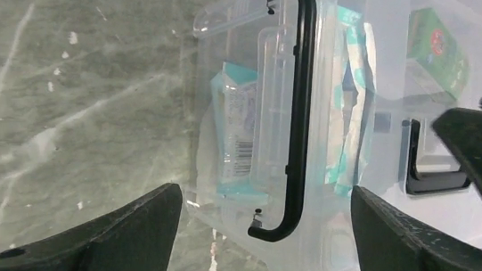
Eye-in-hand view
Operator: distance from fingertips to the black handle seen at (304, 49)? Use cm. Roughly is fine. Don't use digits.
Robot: Six centimetres.
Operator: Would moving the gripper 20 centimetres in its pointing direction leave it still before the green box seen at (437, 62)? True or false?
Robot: False.
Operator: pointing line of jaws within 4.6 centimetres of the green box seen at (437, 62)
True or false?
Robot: False.
